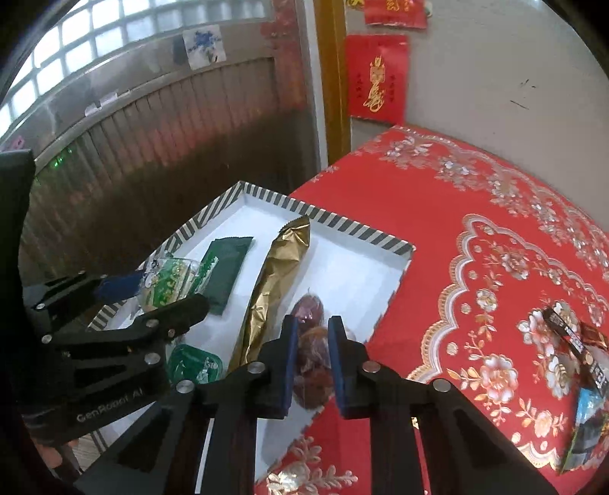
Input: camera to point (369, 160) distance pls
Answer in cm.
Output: It's roughly 37.0 centimeters from the lens.
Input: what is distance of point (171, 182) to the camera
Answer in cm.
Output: 35.7 centimeters from the camera.
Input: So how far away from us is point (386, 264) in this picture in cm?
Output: Depth: 21.9 centimeters.
